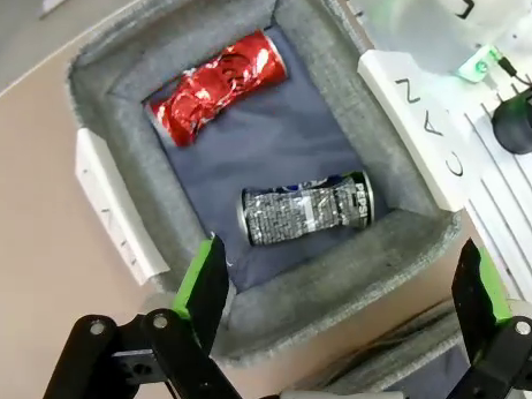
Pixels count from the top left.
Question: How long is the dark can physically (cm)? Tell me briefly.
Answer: close to 11.6 cm

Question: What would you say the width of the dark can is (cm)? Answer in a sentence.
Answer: My estimate is 3.9 cm.

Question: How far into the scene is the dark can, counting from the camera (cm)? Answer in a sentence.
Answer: The dark can sits about 34.1 cm away.

